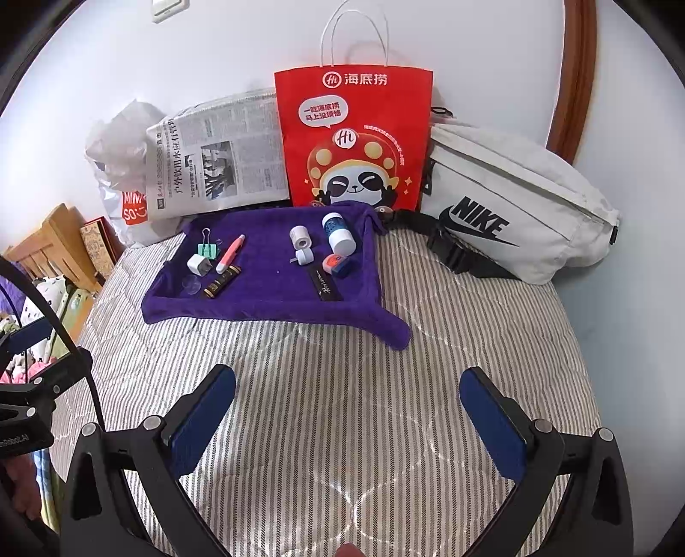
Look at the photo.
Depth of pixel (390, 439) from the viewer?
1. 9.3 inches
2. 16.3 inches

1

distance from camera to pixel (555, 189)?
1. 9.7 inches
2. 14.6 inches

1

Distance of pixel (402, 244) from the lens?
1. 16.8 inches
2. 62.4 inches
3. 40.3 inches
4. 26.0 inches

1

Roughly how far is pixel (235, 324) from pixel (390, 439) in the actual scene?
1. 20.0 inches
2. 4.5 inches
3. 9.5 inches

3

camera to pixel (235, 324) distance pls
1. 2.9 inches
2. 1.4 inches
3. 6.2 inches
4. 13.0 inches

4

